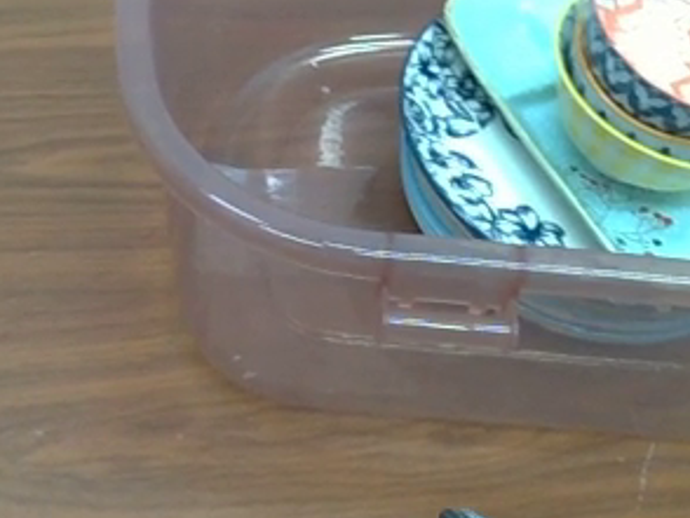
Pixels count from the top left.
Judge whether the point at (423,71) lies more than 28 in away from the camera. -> No.
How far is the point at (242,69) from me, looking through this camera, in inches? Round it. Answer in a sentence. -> The z-distance from the camera to the point at (242,69) is 22 in.
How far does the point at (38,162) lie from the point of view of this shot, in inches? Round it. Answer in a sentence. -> The estimated depth of the point at (38,162) from the camera is 20 in.
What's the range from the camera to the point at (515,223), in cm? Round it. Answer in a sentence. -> In camera coordinates, the point at (515,223) has a depth of 47 cm.
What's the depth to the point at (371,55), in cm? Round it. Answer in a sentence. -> The distance between the lens and the point at (371,55) is 59 cm.
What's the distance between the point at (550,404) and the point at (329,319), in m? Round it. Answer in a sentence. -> The 3D distance between the point at (550,404) and the point at (329,319) comes to 0.15 m.
